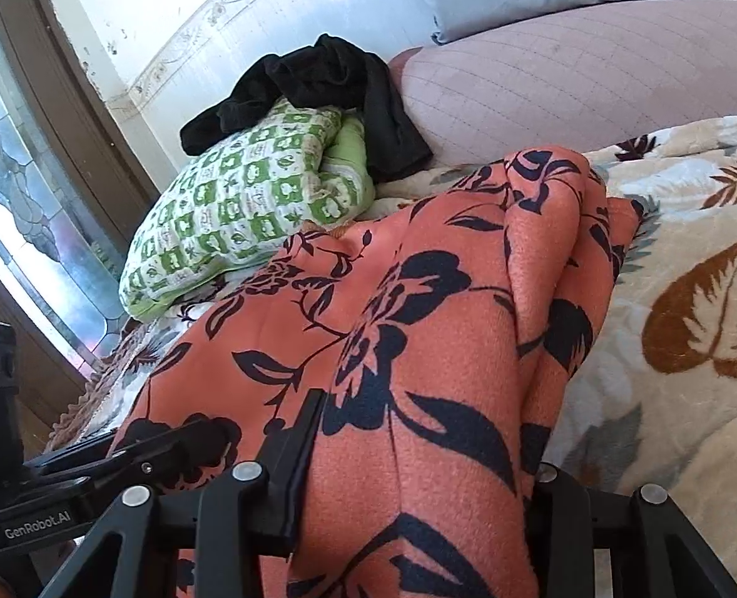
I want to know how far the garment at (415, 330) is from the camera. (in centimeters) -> Approximately 8.9 cm.
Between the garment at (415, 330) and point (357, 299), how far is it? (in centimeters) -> Around 11.5 cm.
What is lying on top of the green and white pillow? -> A black garment
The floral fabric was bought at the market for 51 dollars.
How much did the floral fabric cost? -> 51 dollars
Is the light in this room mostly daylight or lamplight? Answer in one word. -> Daylight
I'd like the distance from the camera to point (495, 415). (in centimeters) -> Somewhere near 7.0 cm.
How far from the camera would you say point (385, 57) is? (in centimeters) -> The camera is 68.5 cm from point (385, 57).
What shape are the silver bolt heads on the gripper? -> Round
